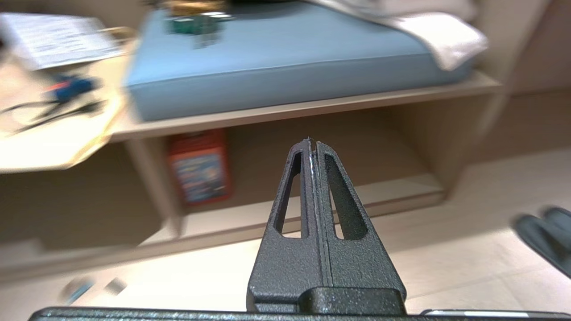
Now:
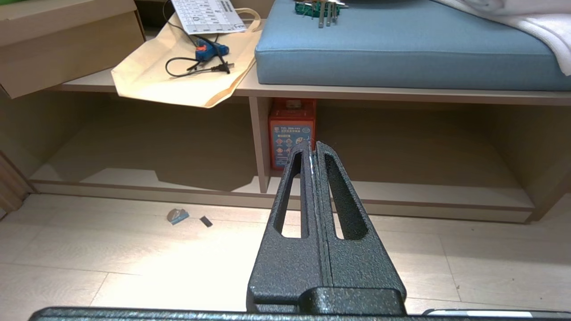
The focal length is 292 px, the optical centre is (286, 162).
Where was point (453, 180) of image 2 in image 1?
[371, 177]
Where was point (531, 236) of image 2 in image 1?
[446, 215]
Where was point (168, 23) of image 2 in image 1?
[13, 56]
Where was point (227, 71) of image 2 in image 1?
[100, 110]
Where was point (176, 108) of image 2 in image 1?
hidden
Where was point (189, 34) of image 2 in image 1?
[44, 67]
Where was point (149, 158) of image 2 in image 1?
[26, 224]
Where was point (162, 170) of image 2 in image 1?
[47, 236]
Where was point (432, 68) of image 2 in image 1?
[328, 79]
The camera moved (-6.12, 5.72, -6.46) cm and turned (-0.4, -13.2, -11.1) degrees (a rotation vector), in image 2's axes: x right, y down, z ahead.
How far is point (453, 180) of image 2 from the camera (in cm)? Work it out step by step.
Same point in image 1: (371, 177)
Lens distortion: small
Corrected for the turn = (371, 177) rotated by (0.4, 13.2, 11.1) degrees = (445, 201)
Shift in y = 201 - 180 = 21 px
Pixels from centre = 201 - 162 = 39 px
Depth = (focal length * move down - pixels from centre * move ahead) / shift = (292 * 5.72 - 39 * (-6.46)) / 21 = (1670.24 - (-251.94)) / 21 = 1922.18 / 21 = 91.5 cm
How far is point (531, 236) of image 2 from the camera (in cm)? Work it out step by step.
Same point in image 1: (446, 215)
Lens distortion: small
Corrected for the turn = (446, 215) rotated by (0.4, 13.2, 11.1) degrees = (531, 264)
Shift in y = 264 - 236 = 28 px
Pixels from centre = 264 - 162 = 102 px
Depth = (focal length * move down - pixels from centre * move ahead) / shift = (292 * 5.72 - 102 * (-6.46)) / 28 = (1670.24 - (-658.92)) / 28 = 2329.16 / 28 = 83.2 cm
